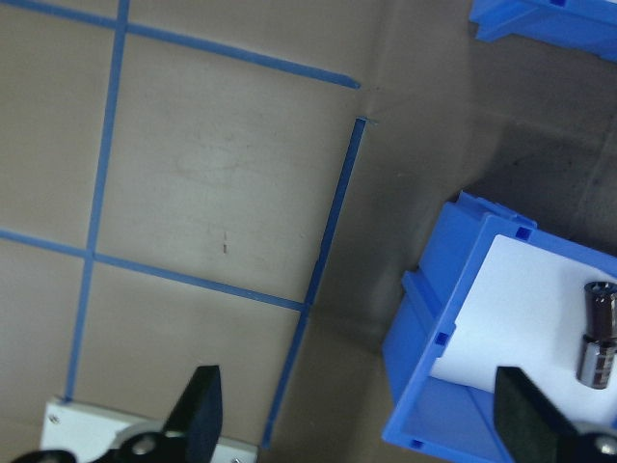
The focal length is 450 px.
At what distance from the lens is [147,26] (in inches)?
16.32

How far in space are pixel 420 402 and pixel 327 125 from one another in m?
0.281

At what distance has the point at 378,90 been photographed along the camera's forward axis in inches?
16.66

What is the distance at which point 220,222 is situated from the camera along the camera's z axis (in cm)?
46.1

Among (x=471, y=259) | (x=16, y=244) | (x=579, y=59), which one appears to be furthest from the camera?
(x=16, y=244)

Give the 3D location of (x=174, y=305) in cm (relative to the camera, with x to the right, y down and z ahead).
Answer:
(-15.0, 8.0, 48.6)

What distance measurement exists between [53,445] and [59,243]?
258 millimetres

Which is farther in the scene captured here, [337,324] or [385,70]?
[337,324]

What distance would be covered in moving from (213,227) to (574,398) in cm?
44.0

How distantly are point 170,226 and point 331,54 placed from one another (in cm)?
23.4

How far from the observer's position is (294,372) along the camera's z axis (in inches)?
19.82

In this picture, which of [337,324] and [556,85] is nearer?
[556,85]

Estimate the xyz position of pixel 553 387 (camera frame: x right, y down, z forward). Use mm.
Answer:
(267, 172, 493)

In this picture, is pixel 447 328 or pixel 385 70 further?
pixel 385 70

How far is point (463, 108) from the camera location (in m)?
0.425

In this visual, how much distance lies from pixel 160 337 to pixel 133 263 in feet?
0.290

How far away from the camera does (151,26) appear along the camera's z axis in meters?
0.414

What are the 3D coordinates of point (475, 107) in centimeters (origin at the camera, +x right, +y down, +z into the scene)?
(15.5, -11.8, 42.4)

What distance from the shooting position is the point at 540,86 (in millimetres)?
418

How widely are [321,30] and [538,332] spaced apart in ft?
1.245

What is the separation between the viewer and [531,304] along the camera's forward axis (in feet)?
1.534

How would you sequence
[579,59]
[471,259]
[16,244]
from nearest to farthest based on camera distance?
[471,259] < [579,59] < [16,244]

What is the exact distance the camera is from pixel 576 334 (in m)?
0.475
